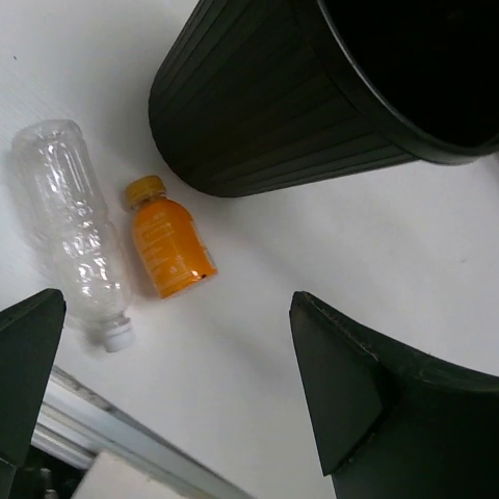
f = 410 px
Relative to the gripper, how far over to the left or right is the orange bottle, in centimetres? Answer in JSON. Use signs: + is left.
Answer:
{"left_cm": 1.5}
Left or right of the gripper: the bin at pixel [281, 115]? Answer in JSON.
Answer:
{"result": "right"}
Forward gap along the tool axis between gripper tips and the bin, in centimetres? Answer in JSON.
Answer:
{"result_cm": 15.6}
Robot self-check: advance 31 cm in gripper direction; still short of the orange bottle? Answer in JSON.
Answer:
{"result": false}
